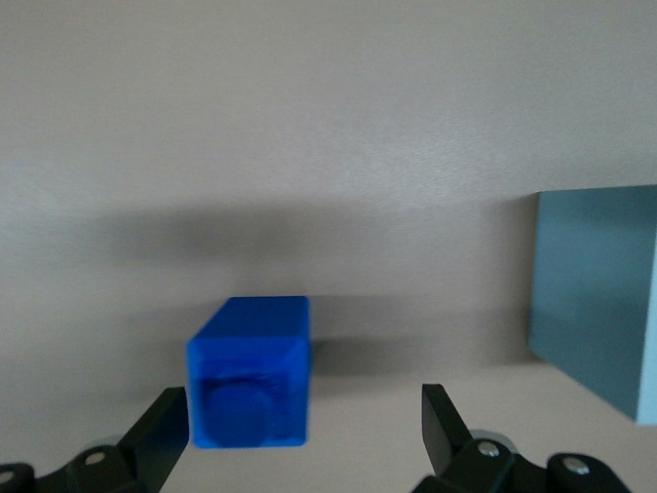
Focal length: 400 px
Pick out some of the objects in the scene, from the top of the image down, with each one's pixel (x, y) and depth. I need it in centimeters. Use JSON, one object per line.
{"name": "blue block", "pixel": [593, 314], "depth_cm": 16.6}
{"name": "blue block", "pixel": [248, 368], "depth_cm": 14.5}

